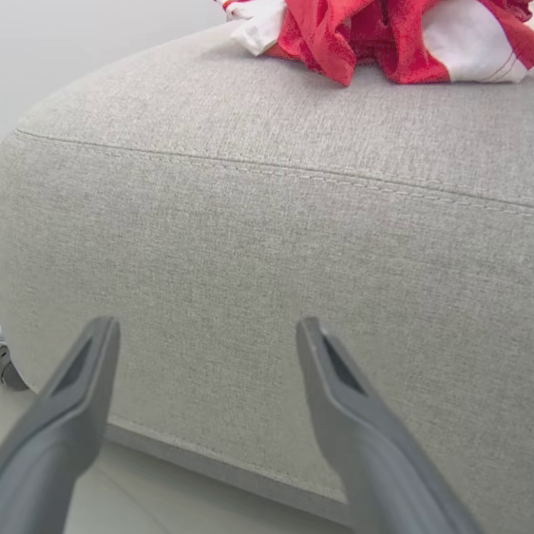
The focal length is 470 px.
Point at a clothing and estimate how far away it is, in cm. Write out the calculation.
Position in the image: (393, 17)
Opposite edges: (238, 28), (530, 28)
Size in the image = 530 − 238 = 292 px
Real size ≈ 17.8 cm
Depth = focal length × real size / size in the image = 470 × 17.8 / 292 = 28.7 cm
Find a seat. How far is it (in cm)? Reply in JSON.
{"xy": [373, 256], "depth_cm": 22.7}
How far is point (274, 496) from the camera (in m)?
0.38
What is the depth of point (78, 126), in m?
0.29
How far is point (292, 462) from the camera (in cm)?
31.6
